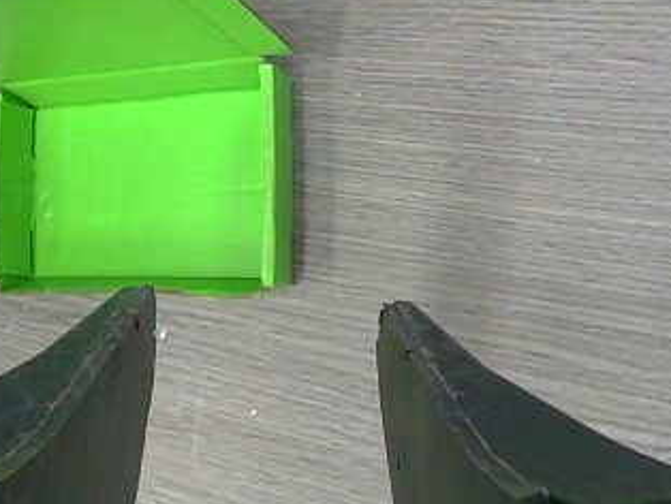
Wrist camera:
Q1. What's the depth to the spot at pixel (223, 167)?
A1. Estimated at 328 mm.

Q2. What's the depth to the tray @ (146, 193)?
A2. Estimated at 338 mm.

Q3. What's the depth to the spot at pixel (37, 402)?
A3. Estimated at 92 mm.

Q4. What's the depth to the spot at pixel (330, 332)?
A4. Estimated at 312 mm.

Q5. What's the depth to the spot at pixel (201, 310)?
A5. Estimated at 331 mm.

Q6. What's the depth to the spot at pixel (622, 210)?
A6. Estimated at 280 mm.

